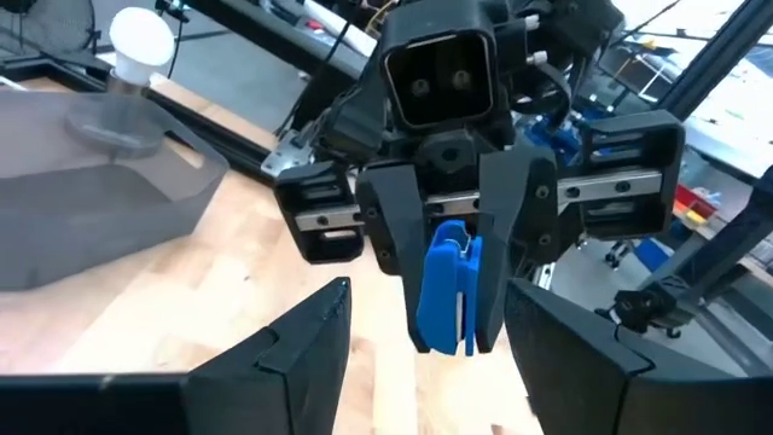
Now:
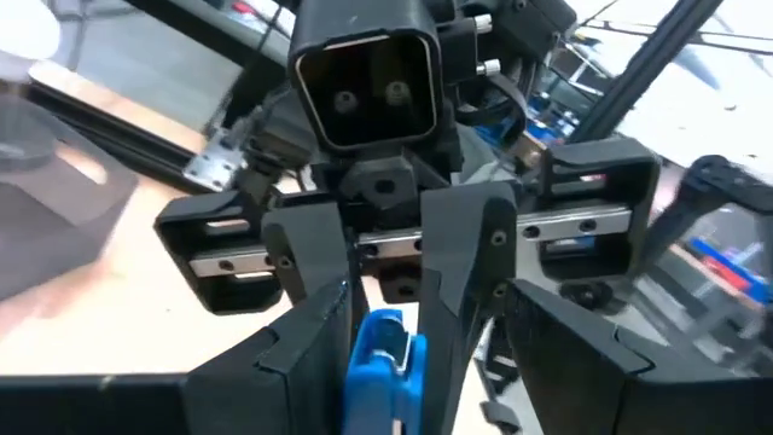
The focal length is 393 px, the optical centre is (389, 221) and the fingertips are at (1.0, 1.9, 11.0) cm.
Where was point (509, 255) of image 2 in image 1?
[551, 209]
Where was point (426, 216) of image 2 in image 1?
[483, 175]
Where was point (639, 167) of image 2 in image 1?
[665, 134]
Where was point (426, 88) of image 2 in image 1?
[485, 75]
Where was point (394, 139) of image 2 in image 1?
[458, 118]
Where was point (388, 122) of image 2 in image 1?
[453, 104]
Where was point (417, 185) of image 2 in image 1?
[476, 153]
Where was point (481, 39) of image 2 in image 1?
[530, 35]
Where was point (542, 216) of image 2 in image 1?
[583, 180]
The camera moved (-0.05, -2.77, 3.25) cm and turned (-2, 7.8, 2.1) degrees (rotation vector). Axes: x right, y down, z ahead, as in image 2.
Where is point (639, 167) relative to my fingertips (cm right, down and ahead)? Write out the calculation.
Same point in image 1: (665, 134)
Lens distortion: small
Corrected for the turn = (665, 134) rotated by (2, -7.8, -2.1) degrees = (590, 119)
Parallax in x = 590 − 639 = -49 px
Pixels from centre = 590 − 389 = 201 px
Depth = (focal length × move right − pixels from centre × move ahead) ÷ parallax = (393 × (-0.05) − 201 × 3.25) ÷ (-49) = (-19.65 − 653.25) ÷ (-49) = -672.9 ÷ (-49) = 13.7 cm
Right of the camera = (x − centre x) × depth ÷ focal length = (639 − 389) × 13.7 ÷ 393 = 8.7 cm
Down from the camera = (y − centre y) × depth ÷ focal length = (167 − 221) × 13.7 ÷ 393 = -1.9 cm
From the fingertips = (right, down, depth) − fingertips = (8.7, -1.9, 13.7) − (1.0, 1.9, 11.0) = (7.7, -3.8, 2.7) cm
Is that point where the fingertips would close? no
